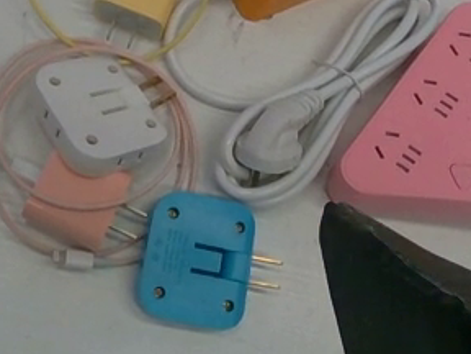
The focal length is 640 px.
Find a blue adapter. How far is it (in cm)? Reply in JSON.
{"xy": [198, 259], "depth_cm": 31.9}
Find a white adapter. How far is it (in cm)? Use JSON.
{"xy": [102, 110], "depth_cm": 32.0}
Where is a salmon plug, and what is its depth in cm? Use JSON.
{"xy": [76, 200], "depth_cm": 30.9}
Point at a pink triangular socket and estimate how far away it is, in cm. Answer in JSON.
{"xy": [463, 122], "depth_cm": 34.5}
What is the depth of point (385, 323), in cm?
10.8
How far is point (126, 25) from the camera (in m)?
0.369
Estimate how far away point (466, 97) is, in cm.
35.3
